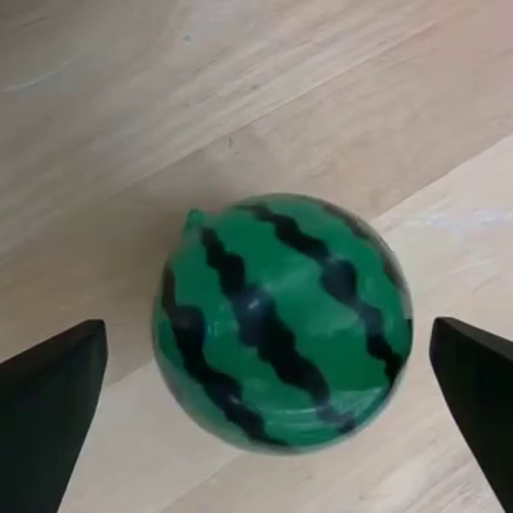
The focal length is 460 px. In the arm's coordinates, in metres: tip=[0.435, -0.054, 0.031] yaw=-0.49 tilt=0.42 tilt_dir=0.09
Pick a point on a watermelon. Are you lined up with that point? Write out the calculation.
Watermelon: at (281, 321)
Going straight down, the gripper lands at: (267, 337)
Gap right in the picture ≈ -0.007 m (measured in the arm's xy plane; from this camera angle, the point appears right of the landing spot)
Gap up in the picture ≈ 0.010 m
Picture right, in the arm's axes = (cos(yaw), sin(yaw)) = (cos(-0.49), sin(-0.49)) = (0.882, -0.471)
Picture up, in the arm's axes = (-sin(yaw), cos(yaw)) = (0.471, 0.882)
Move = gap right × picture right + gap up × picture up = -0.007 × (0.882, -0.471) + 0.010 × (0.471, 0.882) = (-0.001, 0.012) m
Target = tip + move = (0.435, -0.054) + (-0.001, 0.012) = (0.434, -0.042) m
Length of the move = √((-0.001)² + 0.012²) = 0.012 m
Lined up (within 0.02 m)? 0.012 < 0.02, so yes
